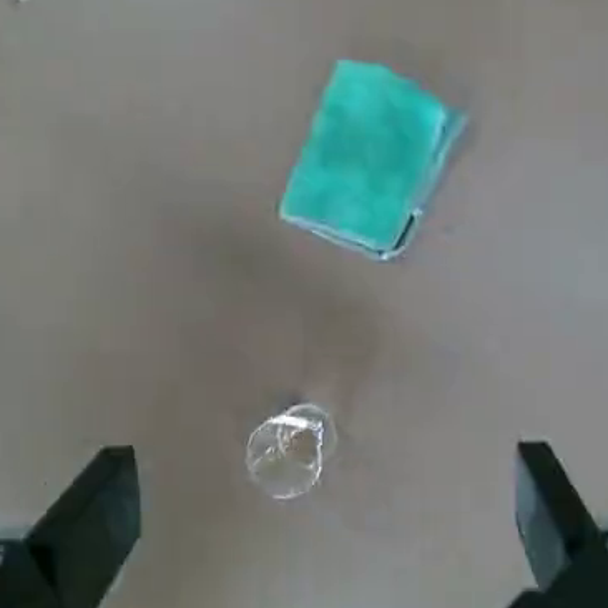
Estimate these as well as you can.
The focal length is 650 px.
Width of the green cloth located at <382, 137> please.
My estimate is 11.4 cm.
